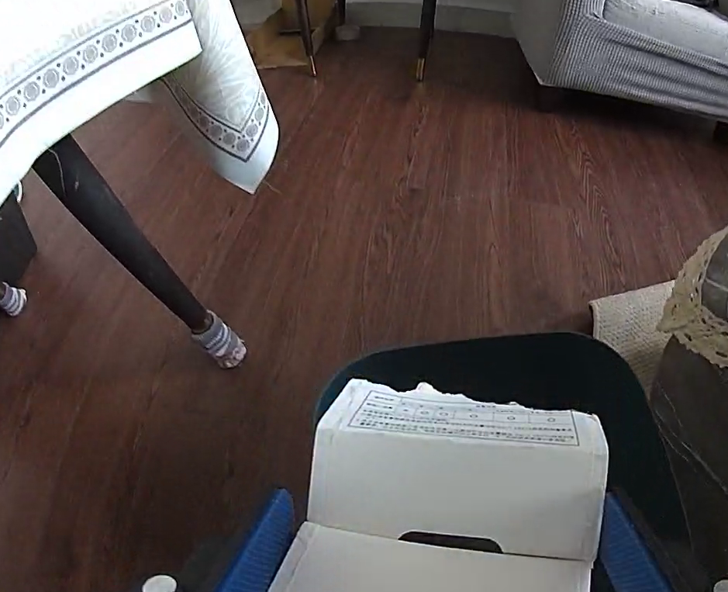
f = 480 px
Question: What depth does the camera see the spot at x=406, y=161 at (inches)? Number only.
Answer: 36.5

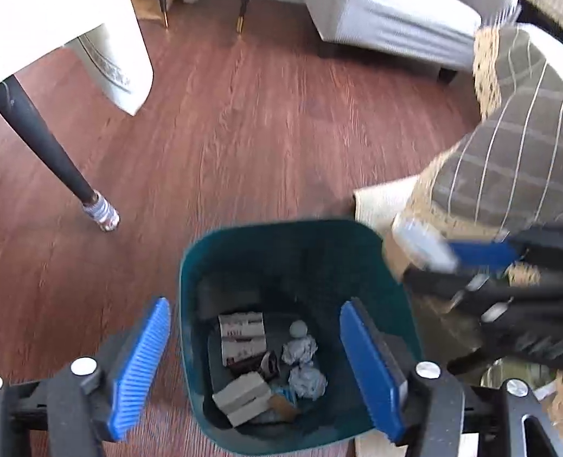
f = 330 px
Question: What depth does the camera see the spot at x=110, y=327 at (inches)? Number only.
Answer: 20.0

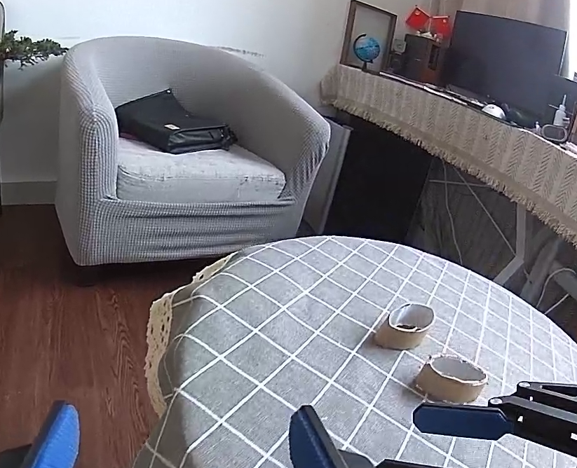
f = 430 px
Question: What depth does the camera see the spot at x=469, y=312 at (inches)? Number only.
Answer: 16.7

